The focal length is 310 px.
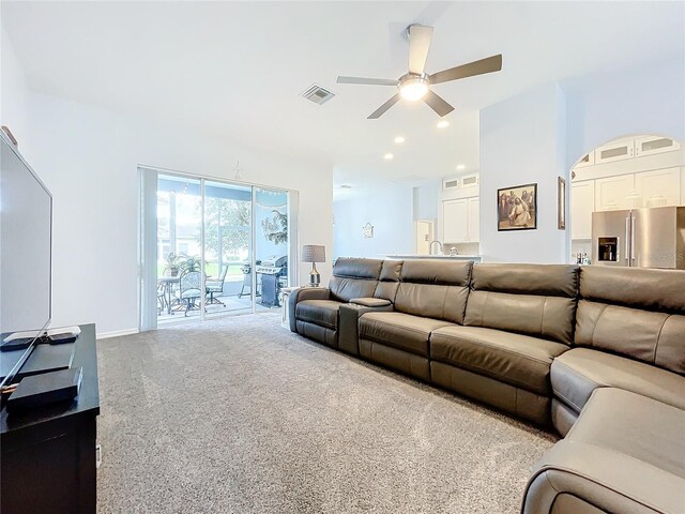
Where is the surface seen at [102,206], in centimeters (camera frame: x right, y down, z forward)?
(-310, -66, 400)

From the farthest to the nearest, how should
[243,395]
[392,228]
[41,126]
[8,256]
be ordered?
1. [392,228]
2. [41,126]
3. [243,395]
4. [8,256]

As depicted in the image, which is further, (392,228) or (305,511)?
(392,228)

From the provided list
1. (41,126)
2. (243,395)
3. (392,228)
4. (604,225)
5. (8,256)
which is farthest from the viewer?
(392,228)

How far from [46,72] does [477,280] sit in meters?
4.75

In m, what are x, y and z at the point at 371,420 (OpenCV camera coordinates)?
(0.19, 1.06, 2.01)

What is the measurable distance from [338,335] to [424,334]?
3.69ft

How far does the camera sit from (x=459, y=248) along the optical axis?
7742mm

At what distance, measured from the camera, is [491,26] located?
8.42 ft

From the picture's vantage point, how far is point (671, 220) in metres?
3.77

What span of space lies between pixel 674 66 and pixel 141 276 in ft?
21.8

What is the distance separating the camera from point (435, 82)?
2.76m

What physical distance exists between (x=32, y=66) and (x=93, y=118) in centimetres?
89

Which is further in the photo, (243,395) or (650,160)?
(650,160)

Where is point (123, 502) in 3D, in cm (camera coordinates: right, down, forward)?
(-95, 107, 135)

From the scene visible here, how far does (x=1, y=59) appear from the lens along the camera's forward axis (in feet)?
8.21

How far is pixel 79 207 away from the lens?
12.6 ft

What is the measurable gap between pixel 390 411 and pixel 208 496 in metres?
1.18

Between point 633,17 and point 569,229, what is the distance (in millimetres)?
2115

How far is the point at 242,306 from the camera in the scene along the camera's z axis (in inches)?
233

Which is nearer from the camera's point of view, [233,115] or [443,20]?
[443,20]

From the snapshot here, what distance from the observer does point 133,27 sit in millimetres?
2557

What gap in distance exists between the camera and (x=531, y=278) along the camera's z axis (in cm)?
252
